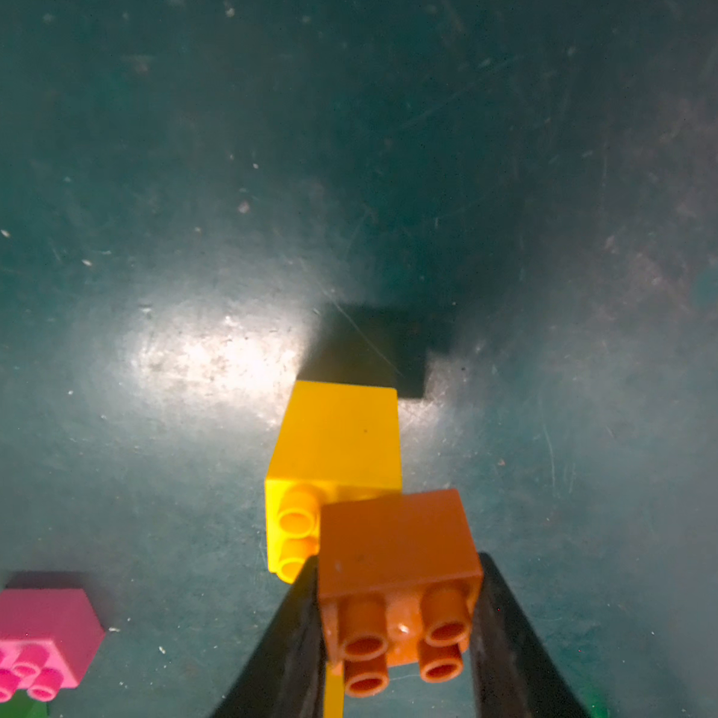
[request] left or right to line up w/ the yellow brick located at (337, 450)?
[reply] left
[request] Determine the left-right offset of the pink brick located at (31, 644) from the fingertips. I need it in cm. No need to be exact. Leave out the unit. Count right as positive.
[reply] -13
[request] What lateral and vertical jog brings the TCP onto the line toward the orange square brick located at (400, 573)? I need it in cm. No need to be exact. Leave out the unit. Use signs: + is right and down.
[reply] +0, -2
[request] Determine, in the wrist camera frame, whether the TCP must shift up or down to point straight at the yellow brick located at (337, 450).
[reply] up
[request] fingertips to the yellow brick located at (337, 450), forward component along the gripper's axis only? I need it in cm. No need to be exact. Leave out the unit.
[reply] 2
[request] would 1 cm of forward travel leave the gripper short of the pink brick located at (31, 644)
Answer yes or no.
[reply] Yes
